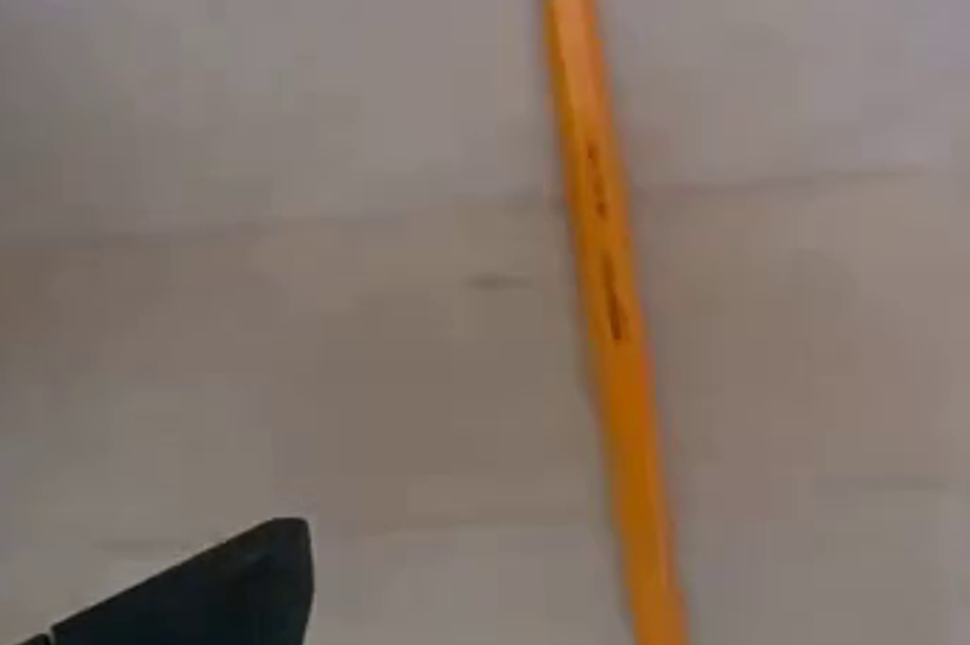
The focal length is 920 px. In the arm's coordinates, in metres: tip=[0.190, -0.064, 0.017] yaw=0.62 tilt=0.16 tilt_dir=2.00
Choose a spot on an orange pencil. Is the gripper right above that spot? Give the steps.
Orange pencil: pixel (578, 60)
Where the gripper would land: (616, 501)
Offset right in the image ~ -0.005 m
Offset up in the image ~ 0.061 m
Image right, in the arm's axes = (cos(yaw), sin(yaw)) = (cos(0.62), sin(0.62)) = (0.814, 0.581)
Image up, in the arm's axes = (-sin(yaw), cos(yaw)) = (-0.581, 0.814)
Move = offset right * image right + offset up * image up = -0.005 * (0.814, 0.581) + 0.061 * (-0.581, 0.814) = (-0.040, 0.047) m
New position = tip + move = (0.190, -0.064) + (-0.040, 0.047) = (0.150, -0.017) m
Distance to move = sqrt((-0.040)**2 + 0.047**2) = 0.062 m
Lined up (within 0.02 m)? 0.062 >= 0.02, so no
